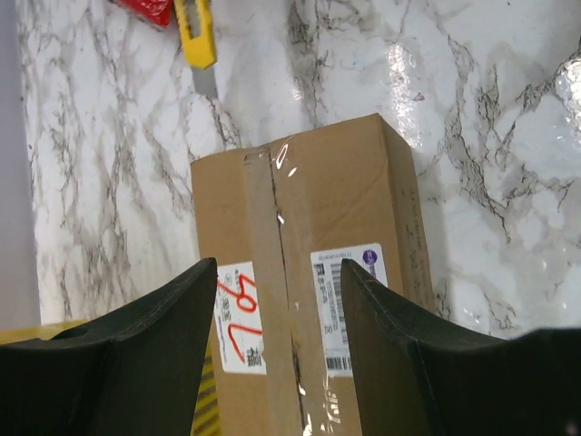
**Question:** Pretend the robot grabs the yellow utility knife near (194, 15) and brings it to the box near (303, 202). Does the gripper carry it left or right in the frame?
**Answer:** Right.

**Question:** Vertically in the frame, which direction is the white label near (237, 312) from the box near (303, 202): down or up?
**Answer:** Down.

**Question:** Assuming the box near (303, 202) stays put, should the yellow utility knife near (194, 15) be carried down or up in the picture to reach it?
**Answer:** Down.

